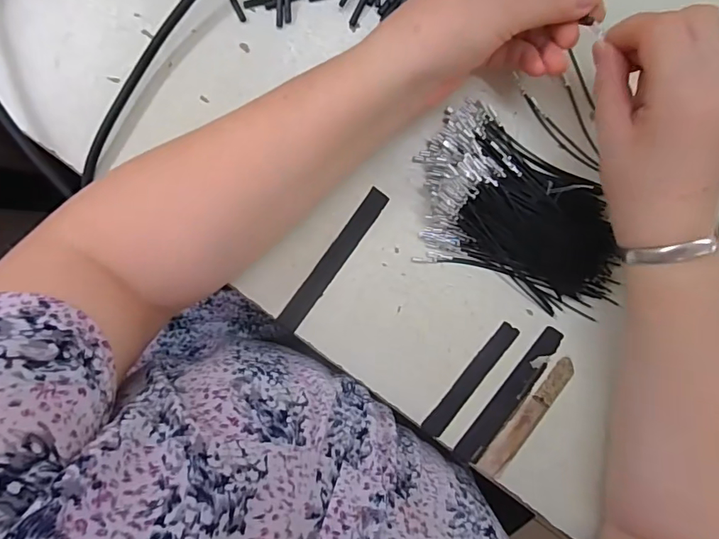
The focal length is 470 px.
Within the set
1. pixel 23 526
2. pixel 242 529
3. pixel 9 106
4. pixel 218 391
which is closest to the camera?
pixel 23 526

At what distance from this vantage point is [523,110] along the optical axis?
330 mm

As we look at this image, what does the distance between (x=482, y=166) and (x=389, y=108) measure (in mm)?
80

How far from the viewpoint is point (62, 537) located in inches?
6.77

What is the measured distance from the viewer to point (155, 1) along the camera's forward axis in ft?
1.047

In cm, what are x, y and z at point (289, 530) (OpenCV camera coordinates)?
(-3.3, 12.4, 22.4)

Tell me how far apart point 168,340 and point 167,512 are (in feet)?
0.841

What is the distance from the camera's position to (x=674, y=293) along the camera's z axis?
0.278 m

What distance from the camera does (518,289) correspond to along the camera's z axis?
335mm

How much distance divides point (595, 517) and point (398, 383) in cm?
17.6

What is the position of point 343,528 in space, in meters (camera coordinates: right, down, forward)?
(-0.008, 0.131, 0.239)

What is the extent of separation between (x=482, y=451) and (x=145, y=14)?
15.18 inches

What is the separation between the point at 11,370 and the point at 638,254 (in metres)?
0.331

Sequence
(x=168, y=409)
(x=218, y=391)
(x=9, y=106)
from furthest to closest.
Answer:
(x=9, y=106) > (x=218, y=391) > (x=168, y=409)

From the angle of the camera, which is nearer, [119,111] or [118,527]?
[118,527]

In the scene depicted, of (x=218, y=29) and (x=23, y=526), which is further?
(x=218, y=29)

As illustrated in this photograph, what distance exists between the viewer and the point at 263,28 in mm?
322

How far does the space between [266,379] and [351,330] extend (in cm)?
7.3

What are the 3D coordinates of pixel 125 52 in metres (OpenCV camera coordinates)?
(-0.157, -0.146, 0.319)

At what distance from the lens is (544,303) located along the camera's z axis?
1.103ft

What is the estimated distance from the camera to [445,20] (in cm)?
24.6

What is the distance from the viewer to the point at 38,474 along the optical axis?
0.599 feet
